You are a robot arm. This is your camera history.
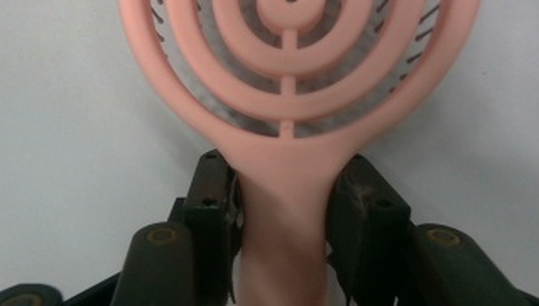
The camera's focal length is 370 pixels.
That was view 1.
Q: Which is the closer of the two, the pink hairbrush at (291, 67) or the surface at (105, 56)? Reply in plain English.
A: For the pink hairbrush at (291, 67) versus the surface at (105, 56), closer to the camera is the pink hairbrush at (291, 67).
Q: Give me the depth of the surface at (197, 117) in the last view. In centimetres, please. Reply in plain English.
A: The photo places the surface at (197, 117) in the last view at a depth of 7.6 cm.
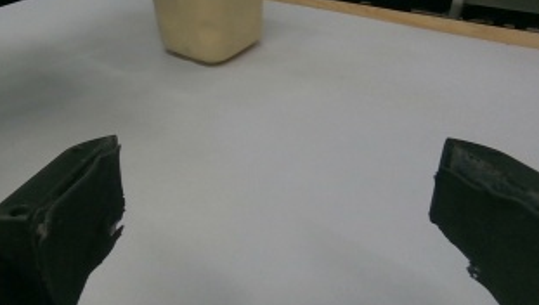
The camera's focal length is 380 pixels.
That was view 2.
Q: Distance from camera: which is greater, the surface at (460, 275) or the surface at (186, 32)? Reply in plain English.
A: Of the two, the surface at (460, 275) and the surface at (186, 32), the farther is the surface at (186, 32).
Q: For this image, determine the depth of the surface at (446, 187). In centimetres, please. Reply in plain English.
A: The depth of the surface at (446, 187) is 9.1 cm.
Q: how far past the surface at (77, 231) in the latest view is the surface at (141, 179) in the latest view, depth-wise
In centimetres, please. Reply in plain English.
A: From the viewpoint, the surface at (141, 179) in the latest view is farther than the surface at (77, 231) in the latest view by approximately 15.7 cm.
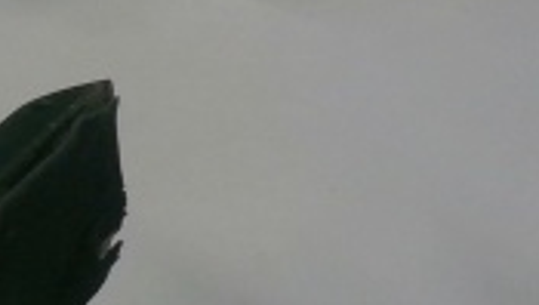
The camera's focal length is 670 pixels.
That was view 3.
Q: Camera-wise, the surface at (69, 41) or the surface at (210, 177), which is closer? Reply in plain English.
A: In the depth comparison of the surface at (69, 41) and the surface at (210, 177), the closer one is the surface at (210, 177).
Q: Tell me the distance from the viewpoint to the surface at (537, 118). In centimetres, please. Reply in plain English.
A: From where the picture was taken, the surface at (537, 118) is about 22.5 cm away.
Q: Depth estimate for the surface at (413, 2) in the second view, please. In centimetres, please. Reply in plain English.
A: The surface at (413, 2) in the second view lies at roughly 160.2 cm from the camera.
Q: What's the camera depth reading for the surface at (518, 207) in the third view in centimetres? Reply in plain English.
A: The camera sees the surface at (518, 207) in the third view at a depth of 19.8 cm.
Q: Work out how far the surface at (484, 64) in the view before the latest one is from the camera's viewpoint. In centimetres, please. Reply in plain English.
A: The surface at (484, 64) in the view before the latest one has a depth from the camera of 33.8 cm.
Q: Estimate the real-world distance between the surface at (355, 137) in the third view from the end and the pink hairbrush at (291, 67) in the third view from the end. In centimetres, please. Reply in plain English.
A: The Euclidean distance from the surface at (355, 137) in the third view from the end to the pink hairbrush at (291, 67) in the third view from the end measures 2.0 cm.
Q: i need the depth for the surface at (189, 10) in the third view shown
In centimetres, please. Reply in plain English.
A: The depth of the surface at (189, 10) in the third view shown is 29.6 cm.
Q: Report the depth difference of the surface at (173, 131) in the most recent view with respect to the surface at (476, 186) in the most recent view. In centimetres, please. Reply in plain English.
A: Behind the surface at (476, 186) in the most recent view, at a greater camera distance, sits the surface at (173, 131) in the most recent view, by 3.4 cm.
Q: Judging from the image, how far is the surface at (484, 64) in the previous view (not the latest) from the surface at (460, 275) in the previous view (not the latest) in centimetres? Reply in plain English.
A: The direct distance between the surface at (484, 64) in the previous view (not the latest) and the surface at (460, 275) in the previous view (not the latest) works out to 22.7 cm.
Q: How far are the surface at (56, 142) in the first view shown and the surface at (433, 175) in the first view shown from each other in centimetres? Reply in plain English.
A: The surface at (56, 142) in the first view shown and the surface at (433, 175) in the first view shown are 11.5 cm apart.
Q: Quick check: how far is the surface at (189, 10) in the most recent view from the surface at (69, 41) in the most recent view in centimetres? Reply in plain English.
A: A string stretched from the surface at (189, 10) in the most recent view to the surface at (69, 41) in the most recent view would measure 5.2 cm.
